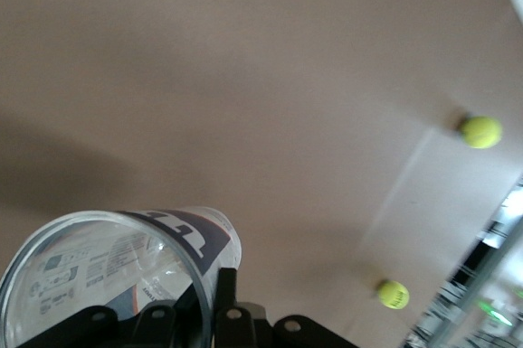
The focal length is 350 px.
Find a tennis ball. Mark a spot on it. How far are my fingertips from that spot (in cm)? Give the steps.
Where the fingertips would meet: pixel (214, 300), depth ≈ 16.4 cm
Tennis ball: pixel (481, 132), depth ≈ 68.0 cm
Forward = object depth - fingertip depth = 68.0 - 16.4 = 51.6 cm
Right of the fingertips ≈ 49.0 cm
Down from the fingertips ≈ -13.3 cm
Distance = √(forward² + right² + down²) = √(51.6² + 49.0² + (-13.3)²) = 72.4 cm
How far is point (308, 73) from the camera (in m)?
0.436
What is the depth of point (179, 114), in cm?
36.8
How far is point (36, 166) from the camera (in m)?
0.315
